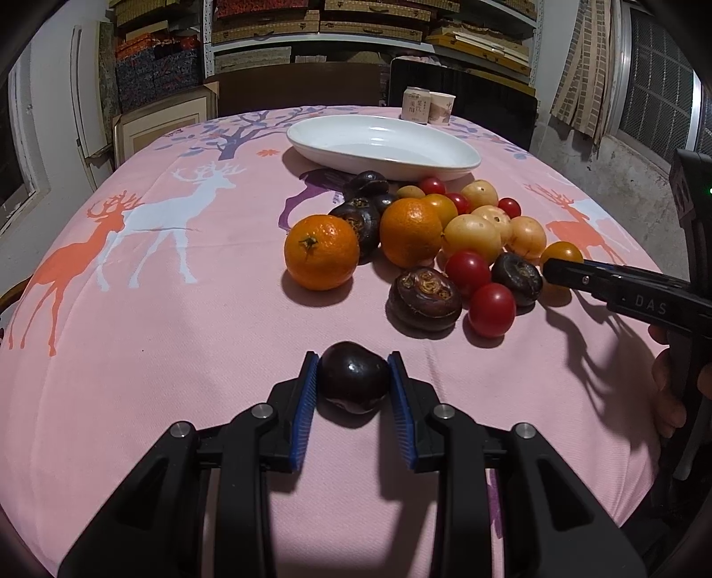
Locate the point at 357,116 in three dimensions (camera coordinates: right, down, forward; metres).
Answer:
(0.009, -0.298, 0.393)

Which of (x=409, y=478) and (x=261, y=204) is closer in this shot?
(x=409, y=478)

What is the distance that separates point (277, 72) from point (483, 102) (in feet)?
3.649

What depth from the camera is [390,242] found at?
0.165 m

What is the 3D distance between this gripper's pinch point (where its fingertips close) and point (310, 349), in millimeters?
23

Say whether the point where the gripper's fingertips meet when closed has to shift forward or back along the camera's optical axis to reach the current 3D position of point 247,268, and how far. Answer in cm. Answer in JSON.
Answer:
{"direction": "forward", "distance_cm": 4.6}

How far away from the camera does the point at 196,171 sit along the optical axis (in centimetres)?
29.0

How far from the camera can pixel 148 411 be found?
10.0 centimetres

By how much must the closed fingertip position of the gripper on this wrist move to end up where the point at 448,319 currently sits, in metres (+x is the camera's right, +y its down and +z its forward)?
(0.052, -0.021, 0.010)

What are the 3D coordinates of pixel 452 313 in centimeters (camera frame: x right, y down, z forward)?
(5.5, 1.1, 14.1)

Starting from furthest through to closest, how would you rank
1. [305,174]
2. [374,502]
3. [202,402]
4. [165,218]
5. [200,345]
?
[305,174], [165,218], [200,345], [202,402], [374,502]

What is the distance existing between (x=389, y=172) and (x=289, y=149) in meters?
0.182

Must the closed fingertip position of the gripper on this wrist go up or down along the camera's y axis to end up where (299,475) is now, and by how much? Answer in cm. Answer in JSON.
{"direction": "down", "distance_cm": 4.0}

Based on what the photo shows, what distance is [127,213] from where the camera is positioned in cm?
21.5

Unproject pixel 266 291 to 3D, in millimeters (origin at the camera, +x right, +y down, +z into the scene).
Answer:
(-52, -1, 163)

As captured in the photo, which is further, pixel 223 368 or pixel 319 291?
pixel 319 291

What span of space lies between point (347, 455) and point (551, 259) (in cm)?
17.9

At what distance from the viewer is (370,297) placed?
0.166 m

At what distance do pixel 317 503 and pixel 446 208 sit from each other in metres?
0.201

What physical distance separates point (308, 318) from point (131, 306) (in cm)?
12.5

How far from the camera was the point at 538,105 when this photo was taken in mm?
1136

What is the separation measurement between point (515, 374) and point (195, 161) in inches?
17.29

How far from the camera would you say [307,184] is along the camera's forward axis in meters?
0.266

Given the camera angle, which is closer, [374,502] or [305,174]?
[374,502]

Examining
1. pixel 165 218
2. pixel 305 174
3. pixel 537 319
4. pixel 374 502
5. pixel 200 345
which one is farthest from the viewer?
pixel 305 174

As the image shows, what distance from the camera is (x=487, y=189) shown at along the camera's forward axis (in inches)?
8.75

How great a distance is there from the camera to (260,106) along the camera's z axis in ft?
3.531
